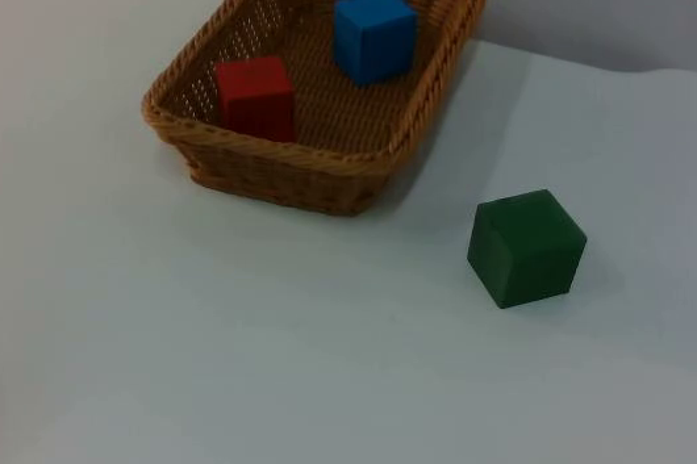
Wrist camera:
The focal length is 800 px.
distance camera to the red cube @ [254, 87]:
57.4 centimetres
width of the green cube @ [526, 245]:
7.3 centimetres
the green cube @ [526, 245] or the blue cube @ [374, 24] farther away:
The blue cube
